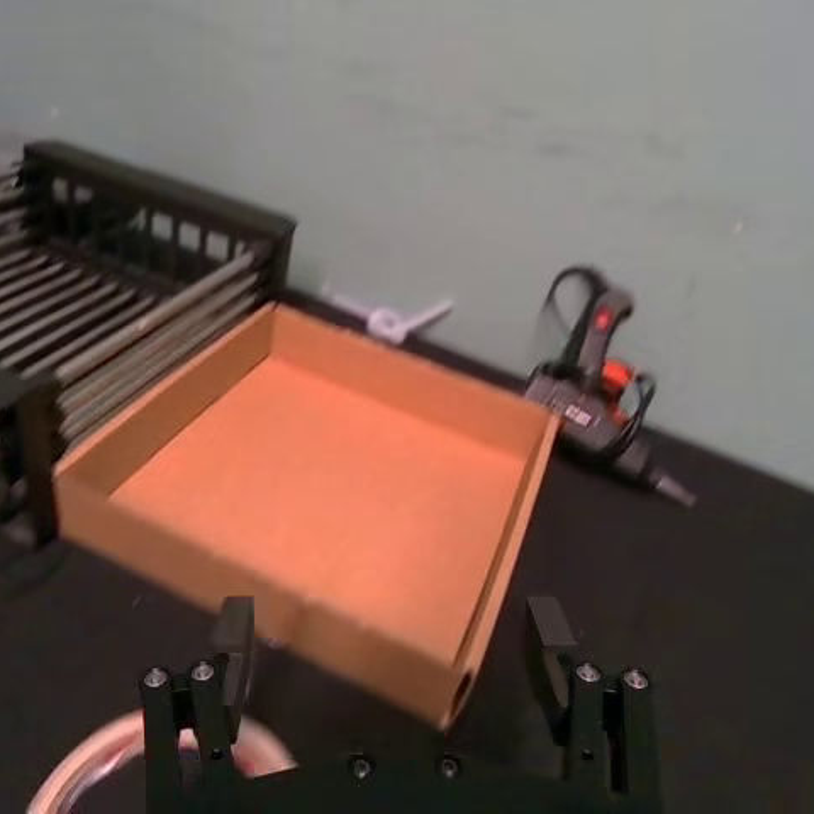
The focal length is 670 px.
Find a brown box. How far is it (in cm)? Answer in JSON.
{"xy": [312, 470], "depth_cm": 37.6}
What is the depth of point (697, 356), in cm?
44.5
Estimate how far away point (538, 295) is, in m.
0.471
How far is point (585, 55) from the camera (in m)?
0.388
